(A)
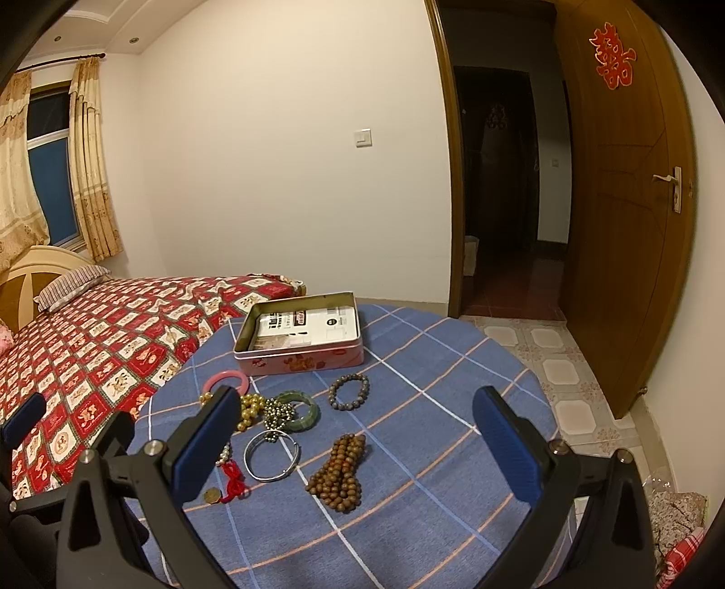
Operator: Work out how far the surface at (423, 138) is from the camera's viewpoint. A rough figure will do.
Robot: approx. 116 cm
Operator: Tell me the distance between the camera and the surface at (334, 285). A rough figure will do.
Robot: approx. 173 cm
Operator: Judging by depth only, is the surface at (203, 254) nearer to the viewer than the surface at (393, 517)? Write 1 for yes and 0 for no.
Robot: 0
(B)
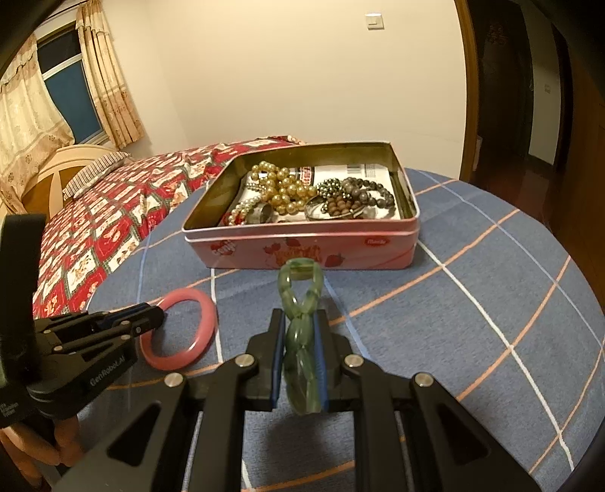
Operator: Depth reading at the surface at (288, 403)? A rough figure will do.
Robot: approx. 11 cm
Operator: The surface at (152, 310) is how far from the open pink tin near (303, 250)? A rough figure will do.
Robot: approx. 14 cm
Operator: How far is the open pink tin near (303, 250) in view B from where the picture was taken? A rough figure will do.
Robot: approx. 17 cm
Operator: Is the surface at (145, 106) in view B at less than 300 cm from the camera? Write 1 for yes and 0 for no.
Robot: 1
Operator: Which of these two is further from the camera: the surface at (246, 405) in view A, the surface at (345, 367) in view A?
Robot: the surface at (345, 367) in view A
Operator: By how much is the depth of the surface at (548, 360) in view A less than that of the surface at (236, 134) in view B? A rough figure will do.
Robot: 50 cm
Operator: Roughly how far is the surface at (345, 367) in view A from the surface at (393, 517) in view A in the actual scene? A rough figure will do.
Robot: approx. 24 cm
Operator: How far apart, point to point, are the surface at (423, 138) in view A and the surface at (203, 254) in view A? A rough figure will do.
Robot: approx. 177 cm
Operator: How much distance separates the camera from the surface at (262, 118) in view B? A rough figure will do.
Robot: approx. 141 cm
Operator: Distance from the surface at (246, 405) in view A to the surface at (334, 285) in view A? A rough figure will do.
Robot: approx. 143 cm
